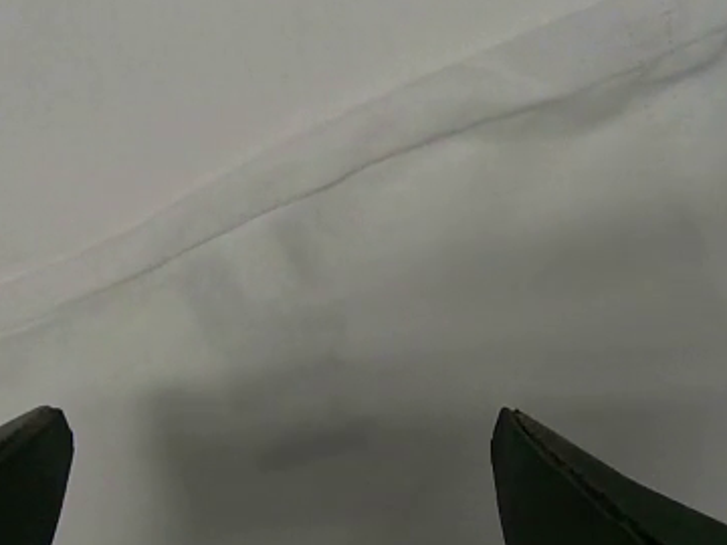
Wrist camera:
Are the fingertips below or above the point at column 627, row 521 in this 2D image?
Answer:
above
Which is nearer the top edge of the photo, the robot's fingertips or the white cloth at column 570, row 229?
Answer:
the white cloth at column 570, row 229
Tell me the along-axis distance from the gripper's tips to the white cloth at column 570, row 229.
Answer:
approximately 0.041 metres
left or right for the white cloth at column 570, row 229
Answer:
right
